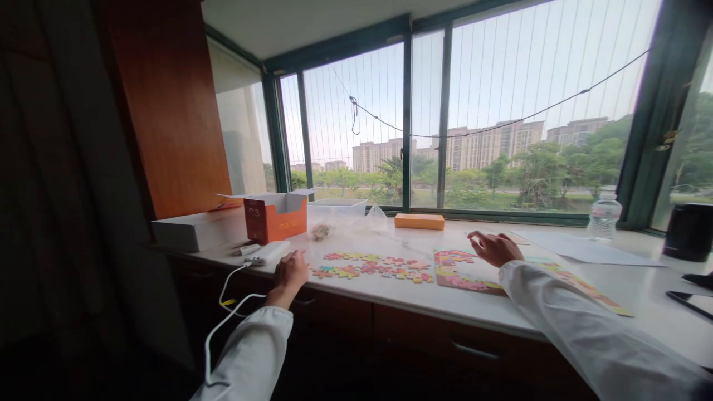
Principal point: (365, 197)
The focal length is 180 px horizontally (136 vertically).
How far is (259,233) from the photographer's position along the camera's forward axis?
68.9 centimetres

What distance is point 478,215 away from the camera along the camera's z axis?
952 mm

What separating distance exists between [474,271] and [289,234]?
678mm

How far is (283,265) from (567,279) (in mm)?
682

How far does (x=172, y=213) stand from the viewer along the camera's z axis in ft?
2.554

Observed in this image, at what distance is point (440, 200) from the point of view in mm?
1059

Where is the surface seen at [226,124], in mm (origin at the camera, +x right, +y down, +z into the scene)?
(-1196, -836, 1521)

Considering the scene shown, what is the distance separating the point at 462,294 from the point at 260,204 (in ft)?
2.241

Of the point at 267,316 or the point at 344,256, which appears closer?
the point at 267,316

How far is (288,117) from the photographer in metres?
3.342

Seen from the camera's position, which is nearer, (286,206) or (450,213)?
(286,206)

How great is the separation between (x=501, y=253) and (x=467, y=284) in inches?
4.87

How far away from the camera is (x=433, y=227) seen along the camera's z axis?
2.767 feet

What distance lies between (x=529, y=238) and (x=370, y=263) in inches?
26.06

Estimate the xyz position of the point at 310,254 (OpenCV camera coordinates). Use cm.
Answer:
(-17.8, 24.5, 57.0)

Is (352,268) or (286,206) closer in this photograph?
(352,268)

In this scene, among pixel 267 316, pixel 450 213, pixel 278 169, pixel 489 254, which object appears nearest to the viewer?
pixel 267 316

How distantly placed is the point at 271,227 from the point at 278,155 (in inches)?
34.67

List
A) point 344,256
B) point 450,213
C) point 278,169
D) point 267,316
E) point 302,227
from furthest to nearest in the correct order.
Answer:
1. point 278,169
2. point 450,213
3. point 302,227
4. point 344,256
5. point 267,316

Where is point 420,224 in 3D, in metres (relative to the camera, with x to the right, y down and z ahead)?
(0.262, 0.174, 0.842)

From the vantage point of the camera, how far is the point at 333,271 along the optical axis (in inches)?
18.48

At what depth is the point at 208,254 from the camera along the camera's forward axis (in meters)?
0.622

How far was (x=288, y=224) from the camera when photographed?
73.2 centimetres
